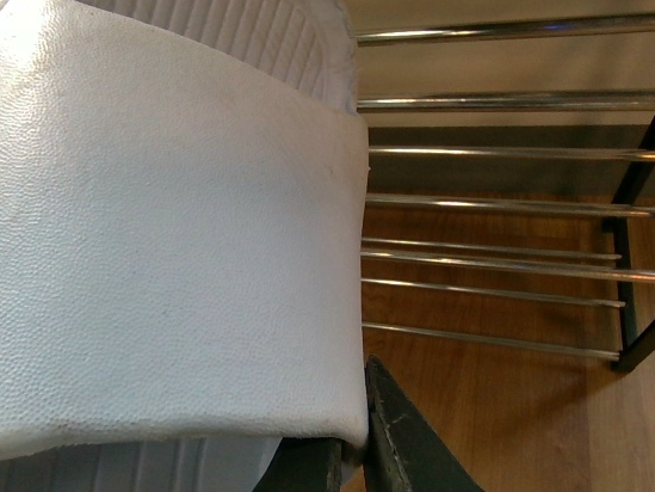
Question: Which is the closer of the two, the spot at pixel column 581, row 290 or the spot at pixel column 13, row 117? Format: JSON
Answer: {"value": "spot at pixel column 13, row 117"}

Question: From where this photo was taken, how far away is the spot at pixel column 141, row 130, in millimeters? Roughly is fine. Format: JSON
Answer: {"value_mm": 71}

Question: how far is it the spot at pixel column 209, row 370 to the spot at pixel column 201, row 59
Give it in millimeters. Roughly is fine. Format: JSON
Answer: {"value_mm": 52}

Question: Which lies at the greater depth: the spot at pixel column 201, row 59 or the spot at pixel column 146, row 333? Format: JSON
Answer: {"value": "spot at pixel column 201, row 59"}

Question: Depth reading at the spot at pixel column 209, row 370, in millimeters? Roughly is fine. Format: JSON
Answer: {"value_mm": 62}

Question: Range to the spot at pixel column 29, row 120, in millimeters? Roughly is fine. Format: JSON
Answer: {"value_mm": 67}

